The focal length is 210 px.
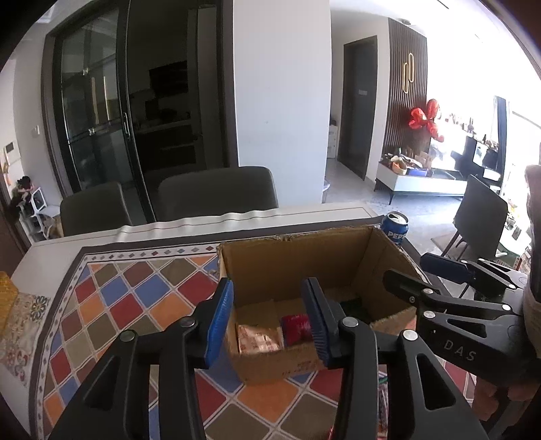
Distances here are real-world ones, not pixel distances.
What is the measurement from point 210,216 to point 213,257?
0.171 metres

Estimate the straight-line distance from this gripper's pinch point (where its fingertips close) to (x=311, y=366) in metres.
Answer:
0.161

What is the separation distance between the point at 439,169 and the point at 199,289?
3.258 m

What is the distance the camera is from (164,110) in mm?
2597

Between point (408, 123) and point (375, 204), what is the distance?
3.802 feet

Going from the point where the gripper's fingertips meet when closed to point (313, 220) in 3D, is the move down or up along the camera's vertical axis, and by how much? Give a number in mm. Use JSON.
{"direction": "up", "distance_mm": 62}

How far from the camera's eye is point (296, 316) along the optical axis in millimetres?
305

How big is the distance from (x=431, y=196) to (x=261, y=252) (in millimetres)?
3201

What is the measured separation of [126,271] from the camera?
0.411 metres

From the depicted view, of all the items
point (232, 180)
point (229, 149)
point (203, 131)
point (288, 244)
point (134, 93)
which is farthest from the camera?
point (134, 93)

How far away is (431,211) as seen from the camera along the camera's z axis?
200.6cm

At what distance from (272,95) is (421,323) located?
50.36 inches

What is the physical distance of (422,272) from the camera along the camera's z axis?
387 mm

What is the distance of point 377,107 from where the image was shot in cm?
197.7

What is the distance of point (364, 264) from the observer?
1.053ft

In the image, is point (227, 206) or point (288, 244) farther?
point (227, 206)

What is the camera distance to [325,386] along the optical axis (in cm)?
23.0

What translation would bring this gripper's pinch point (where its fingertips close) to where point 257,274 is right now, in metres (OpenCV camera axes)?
(-0.016, 0.029, 0.166)

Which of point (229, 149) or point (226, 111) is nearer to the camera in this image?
point (226, 111)

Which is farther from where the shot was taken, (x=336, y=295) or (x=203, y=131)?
(x=203, y=131)

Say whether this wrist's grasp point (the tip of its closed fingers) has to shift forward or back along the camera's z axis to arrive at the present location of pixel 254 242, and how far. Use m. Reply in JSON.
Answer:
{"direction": "forward", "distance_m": 0.132}

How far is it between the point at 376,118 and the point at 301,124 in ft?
5.255

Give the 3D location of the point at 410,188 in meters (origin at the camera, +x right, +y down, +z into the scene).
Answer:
(1.664, -0.490, 1.986)

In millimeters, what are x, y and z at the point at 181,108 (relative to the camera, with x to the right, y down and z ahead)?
(-1342, -1893, 2634)

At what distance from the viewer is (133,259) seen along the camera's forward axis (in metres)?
0.446

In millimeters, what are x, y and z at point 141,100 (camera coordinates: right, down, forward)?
(-2036, -2084, 2391)

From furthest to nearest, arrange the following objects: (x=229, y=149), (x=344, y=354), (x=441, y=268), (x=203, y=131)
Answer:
(x=203, y=131) → (x=229, y=149) → (x=441, y=268) → (x=344, y=354)
